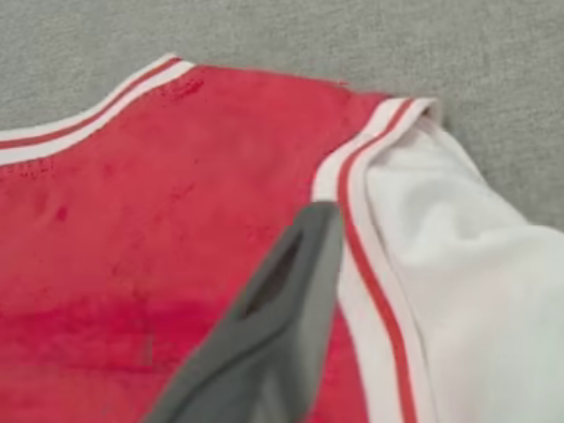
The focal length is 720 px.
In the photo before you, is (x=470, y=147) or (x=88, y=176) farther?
(x=88, y=176)

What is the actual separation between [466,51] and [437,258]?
8.0 cm

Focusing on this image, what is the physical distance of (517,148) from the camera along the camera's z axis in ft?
0.624

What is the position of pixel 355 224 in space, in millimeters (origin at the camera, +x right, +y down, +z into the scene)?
(18, 3, 183)

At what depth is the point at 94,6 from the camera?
0.322 metres

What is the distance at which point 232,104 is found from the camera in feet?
0.779

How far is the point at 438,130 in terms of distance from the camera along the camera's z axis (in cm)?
20.0

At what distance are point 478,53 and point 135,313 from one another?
0.408 ft

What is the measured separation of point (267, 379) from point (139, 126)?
179 millimetres

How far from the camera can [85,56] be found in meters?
0.301

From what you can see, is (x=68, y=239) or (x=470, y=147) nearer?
(x=470, y=147)

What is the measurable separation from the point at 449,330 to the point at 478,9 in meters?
0.117

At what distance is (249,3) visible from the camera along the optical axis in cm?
27.8

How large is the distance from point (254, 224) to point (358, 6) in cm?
9.4

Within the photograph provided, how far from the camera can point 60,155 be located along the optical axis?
266 millimetres

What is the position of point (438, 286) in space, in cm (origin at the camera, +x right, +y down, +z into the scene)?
(3.7, 1.8, 16.9)

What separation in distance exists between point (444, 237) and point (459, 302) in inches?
0.69

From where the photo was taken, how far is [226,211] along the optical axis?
8.44 inches

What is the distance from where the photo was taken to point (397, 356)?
164 mm

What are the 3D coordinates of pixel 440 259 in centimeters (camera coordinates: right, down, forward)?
(3.8, 1.2, 17.2)
